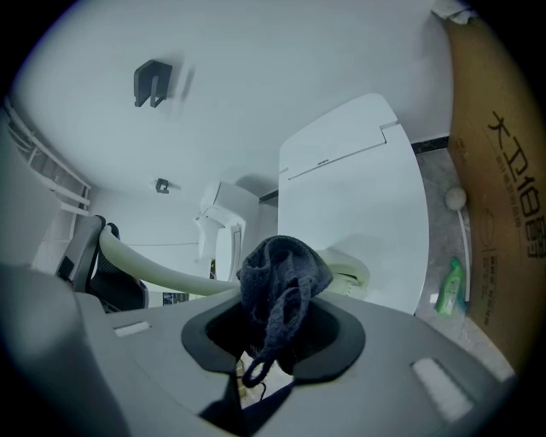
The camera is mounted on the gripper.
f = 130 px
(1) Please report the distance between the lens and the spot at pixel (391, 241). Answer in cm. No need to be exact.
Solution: 19
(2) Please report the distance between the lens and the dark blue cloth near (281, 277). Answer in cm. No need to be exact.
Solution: 8
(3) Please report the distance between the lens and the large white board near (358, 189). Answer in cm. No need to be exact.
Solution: 25
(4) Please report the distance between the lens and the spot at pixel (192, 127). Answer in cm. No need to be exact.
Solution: 51
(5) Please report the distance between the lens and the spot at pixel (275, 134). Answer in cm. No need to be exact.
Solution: 56
